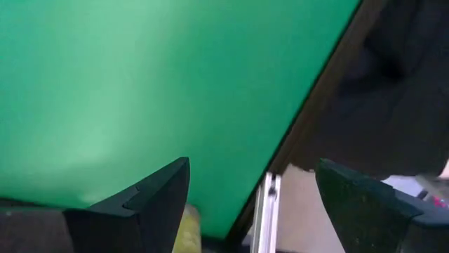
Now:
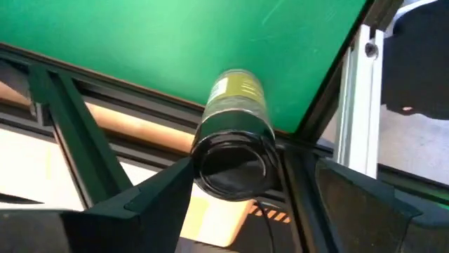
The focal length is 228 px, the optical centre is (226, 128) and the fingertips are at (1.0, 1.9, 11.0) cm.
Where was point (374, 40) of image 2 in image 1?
[274, 182]
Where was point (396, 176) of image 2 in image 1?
out of view
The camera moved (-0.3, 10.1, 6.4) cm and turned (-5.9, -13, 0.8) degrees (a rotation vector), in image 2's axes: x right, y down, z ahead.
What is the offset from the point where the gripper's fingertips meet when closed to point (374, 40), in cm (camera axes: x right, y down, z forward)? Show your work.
Same point in image 1: (274, 182)
Lens distortion: small
Without the rotation = (274, 182) rotated by (5.9, 13, -0.8) degrees = (331, 160)
Shift in y = 160 - 40 = 120 px
Pixels from centre = 160 - 128 = 32 px
Depth = (focal length × move down - pixels from centre × move ahead) / shift = (228 × 10.1 - 32 × 6.4) / 120 = (2302.8 - 204.8) / 120 = 2098 / 120 = 17.5 cm
Right of the camera ≈ 11.5 cm
Down from the camera ≈ -6.9 cm
Offset = (right, down, depth) - fingertips = (11.5, -6.9, 17.5) - (1.0, 1.9, 11.0) = (10.5, -8.8, 6.5) cm
Between the fingers? no
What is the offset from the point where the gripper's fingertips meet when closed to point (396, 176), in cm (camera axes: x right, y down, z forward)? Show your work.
Same point in image 1: out of view, so can't triangulate
Depth by eye ≈ 22.8 cm
Right of the camera ≈ 17.2 cm
Down from the camera ≈ 4.9 cm
Offset = (right, down, depth) - fingertips = (17.2, 4.9, 22.8) - (1.0, 1.9, 11.0) = (16.2, 3.0, 11.8) cm
Between the fingers? no
